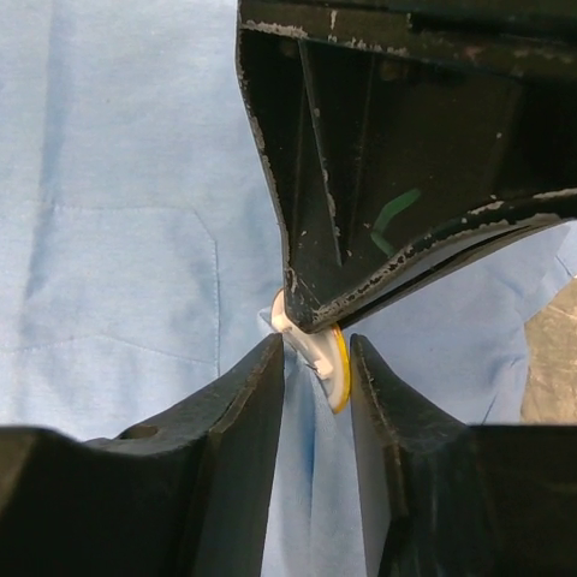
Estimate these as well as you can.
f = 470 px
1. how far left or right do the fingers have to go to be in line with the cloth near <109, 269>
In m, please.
Should be 0.110 m to the left.
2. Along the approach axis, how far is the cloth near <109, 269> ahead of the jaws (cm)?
Around 8.1 cm to go.
